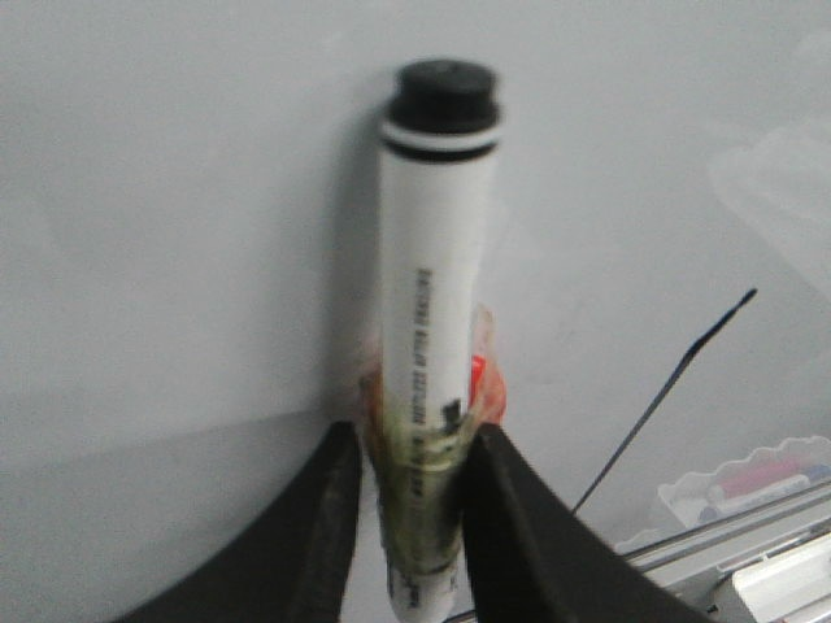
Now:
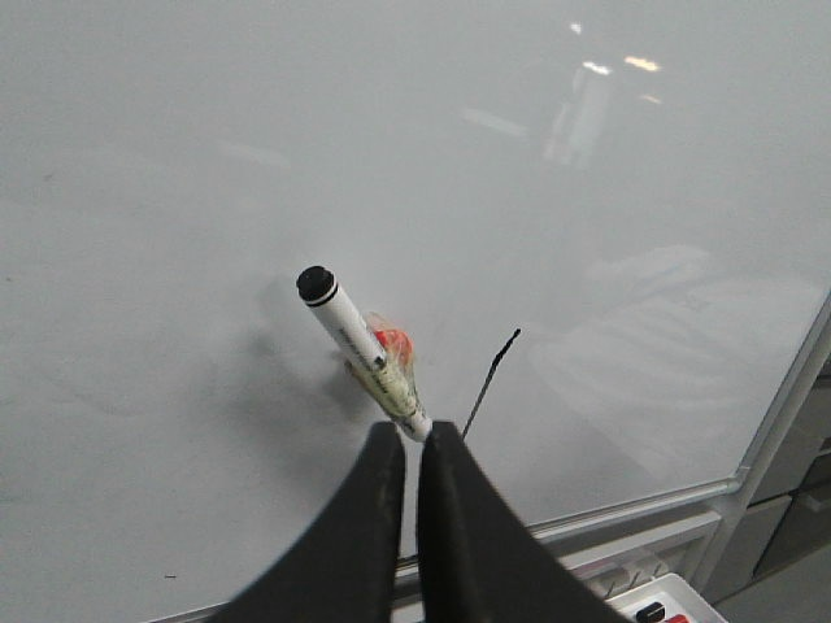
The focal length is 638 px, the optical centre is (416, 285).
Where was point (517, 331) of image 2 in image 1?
[749, 294]
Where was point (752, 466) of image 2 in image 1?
out of view
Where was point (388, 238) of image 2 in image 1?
hidden
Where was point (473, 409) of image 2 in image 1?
[632, 422]
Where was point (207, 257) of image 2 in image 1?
out of view
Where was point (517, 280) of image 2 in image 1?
[769, 202]
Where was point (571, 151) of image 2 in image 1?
out of view
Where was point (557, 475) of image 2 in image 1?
[767, 467]
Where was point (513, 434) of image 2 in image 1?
[704, 438]
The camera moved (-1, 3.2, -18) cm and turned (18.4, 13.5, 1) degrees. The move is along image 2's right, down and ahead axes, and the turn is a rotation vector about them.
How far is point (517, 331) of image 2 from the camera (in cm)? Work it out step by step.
In image 1: (749, 294)
Lens distortion: small
With the camera's turn undone = (749, 294) rotated by (-18.4, -13.5, -1) degrees = (589, 493)
Disparity in y = 493 - 331 = 162 px
Pixels from centre = 493 - 285 = 208 px
Depth = (focal length * move down - pixels from centre * move ahead) / disparity = (638 * 3.2 - 208 * (-18)) / 162 = (2041.6 - (-3744)) / 162 = 5785.6 / 162 = 35.7 cm
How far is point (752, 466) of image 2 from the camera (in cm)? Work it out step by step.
In image 1: out of view, so can't triangulate
Estimated depth ≈ 65.6 cm
